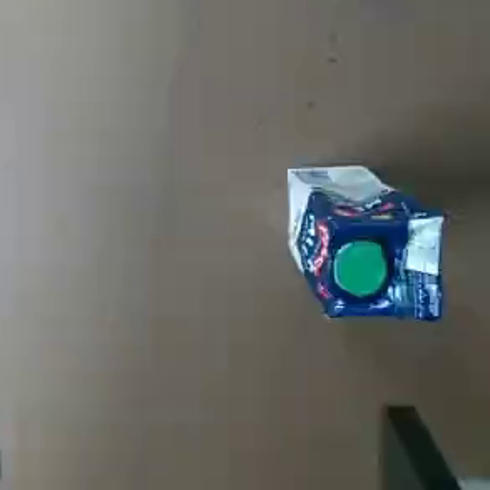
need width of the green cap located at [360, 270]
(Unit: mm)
33
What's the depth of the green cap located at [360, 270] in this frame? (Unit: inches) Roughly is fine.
16
